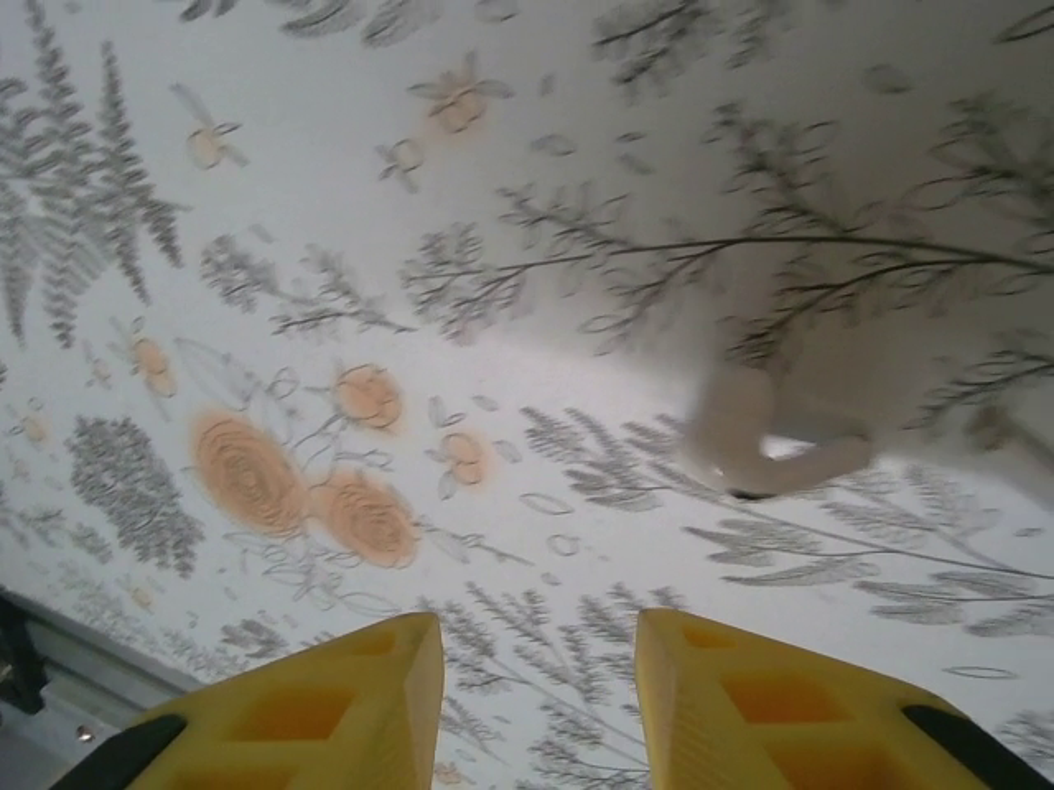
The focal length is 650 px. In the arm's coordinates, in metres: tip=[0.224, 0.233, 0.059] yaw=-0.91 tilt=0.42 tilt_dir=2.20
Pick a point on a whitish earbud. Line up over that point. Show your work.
Whitish earbud: pixel (733, 441)
Spot straight below the gripper: (631, 476)
Offset right in the picture ≈ 0.020 m
Offset up in the picture ≈ 0.014 m
Picture right, in the arm's axes = (cos(yaw), sin(yaw)) = (cos(-0.91), sin(-0.91)) = (0.614, -0.790)
Picture up, in the arm's axes = (-sin(yaw), cos(yaw)) = (0.790, 0.614)
Move = offset right × picture right + offset up × picture up = 0.020 × (0.614, -0.790) + 0.014 × (0.790, 0.614) = (0.023, -0.007) m
Goal = tip + move = (0.224, 0.233) + (0.023, -0.007) = (0.247, 0.226) m
Length of the move = √(0.023² + (-0.007)²) = 0.024 m
Lined up to begin with (within 0.02 m)? 0.024 ≥ 0.02, so no
